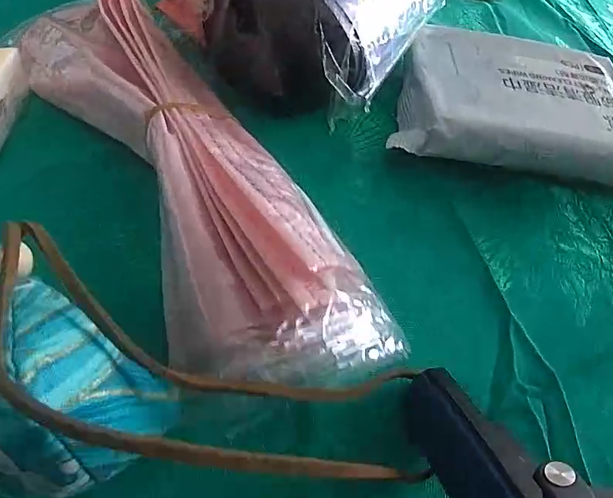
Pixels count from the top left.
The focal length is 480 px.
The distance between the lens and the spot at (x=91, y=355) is 80 mm.
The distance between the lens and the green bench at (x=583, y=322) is 141 mm.
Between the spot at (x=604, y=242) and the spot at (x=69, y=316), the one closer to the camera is the spot at (x=69, y=316).
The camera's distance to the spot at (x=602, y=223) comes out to 170 mm.
